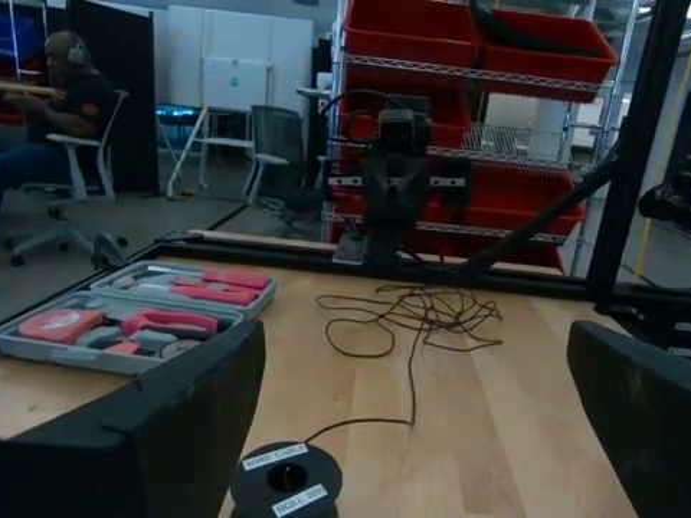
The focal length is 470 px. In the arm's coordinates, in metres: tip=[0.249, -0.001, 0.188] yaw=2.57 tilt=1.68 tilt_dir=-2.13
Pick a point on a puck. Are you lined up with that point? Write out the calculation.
Puck: pixel (284, 479)
Spot straight below the gripper: below the image
Offset right in the image ≈ -0.052 m
Offset up in the image ≈ 0.146 m
Image right, in the arm's axes = (cos(yaw), sin(yaw)) = (cos(2.57), sin(2.57)) = (-0.841, 0.541)
Image up, in the arm's axes = (-sin(yaw), cos(yaw)) = (-0.541, -0.841)
Move = offset right × image right + offset up × image up = -0.052 × (-0.841, 0.541) + 0.146 × (-0.541, -0.841) = (-0.035, -0.151) m
New position = tip + move = (0.249, -0.001) + (-0.035, -0.151) = (0.214, -0.152) m
Distance to move = √((-0.035)² + (-0.151)²) = 0.155 m
Lined up (within 0.02 m)? 0.155 ≥ 0.02, so no
